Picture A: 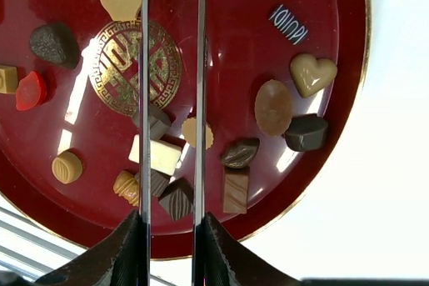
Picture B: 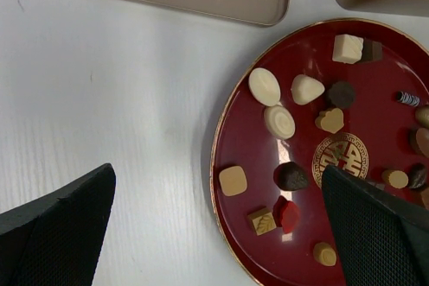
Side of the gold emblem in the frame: right.
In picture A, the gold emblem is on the left.
